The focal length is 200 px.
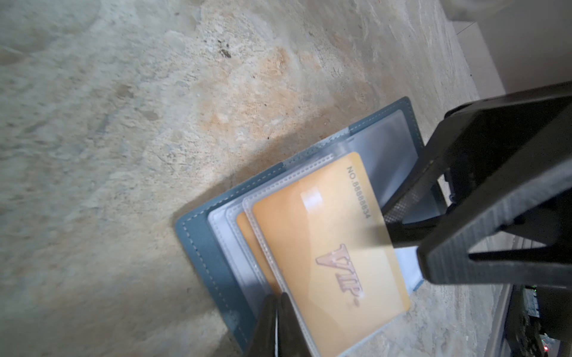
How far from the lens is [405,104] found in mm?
124

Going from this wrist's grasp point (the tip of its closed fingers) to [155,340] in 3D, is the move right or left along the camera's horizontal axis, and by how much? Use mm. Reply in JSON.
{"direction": "left", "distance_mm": 46}

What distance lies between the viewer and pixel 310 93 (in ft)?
0.51

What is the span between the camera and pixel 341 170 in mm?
90

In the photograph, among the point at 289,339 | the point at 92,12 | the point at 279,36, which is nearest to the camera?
the point at 289,339

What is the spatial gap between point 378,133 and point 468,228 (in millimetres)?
63

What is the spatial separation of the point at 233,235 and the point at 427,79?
0.36 m

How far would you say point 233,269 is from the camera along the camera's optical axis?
0.09 m

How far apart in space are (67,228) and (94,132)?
0.04 metres

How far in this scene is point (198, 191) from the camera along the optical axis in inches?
3.82

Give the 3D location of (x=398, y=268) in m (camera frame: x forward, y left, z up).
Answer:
(0.099, -0.061, -0.037)

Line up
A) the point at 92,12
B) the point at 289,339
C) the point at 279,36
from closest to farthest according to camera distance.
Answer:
the point at 289,339 → the point at 92,12 → the point at 279,36

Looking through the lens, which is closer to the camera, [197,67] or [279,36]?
[197,67]

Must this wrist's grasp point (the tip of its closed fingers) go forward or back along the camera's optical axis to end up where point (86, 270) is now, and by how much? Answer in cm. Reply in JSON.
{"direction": "back", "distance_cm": 2.2}

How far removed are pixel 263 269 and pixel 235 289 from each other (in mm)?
15

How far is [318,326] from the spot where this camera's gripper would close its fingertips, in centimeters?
2.5

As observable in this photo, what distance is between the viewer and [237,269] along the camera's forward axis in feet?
0.30

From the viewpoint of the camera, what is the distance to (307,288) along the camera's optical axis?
94 millimetres

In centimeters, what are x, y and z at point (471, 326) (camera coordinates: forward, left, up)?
(21.4, -21.1, -13.7)

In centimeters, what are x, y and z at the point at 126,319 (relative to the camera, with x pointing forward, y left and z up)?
(7.5, 5.6, -4.5)

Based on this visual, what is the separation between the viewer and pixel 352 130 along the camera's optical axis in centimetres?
10.9

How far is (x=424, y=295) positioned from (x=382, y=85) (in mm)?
200

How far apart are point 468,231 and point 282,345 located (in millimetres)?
73

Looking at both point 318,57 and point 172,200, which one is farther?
point 318,57

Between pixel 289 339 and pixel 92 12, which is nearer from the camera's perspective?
pixel 289 339

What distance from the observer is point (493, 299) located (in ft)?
0.85

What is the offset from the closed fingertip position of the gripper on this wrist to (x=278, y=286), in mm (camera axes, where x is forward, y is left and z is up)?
(-1, -2, 9)
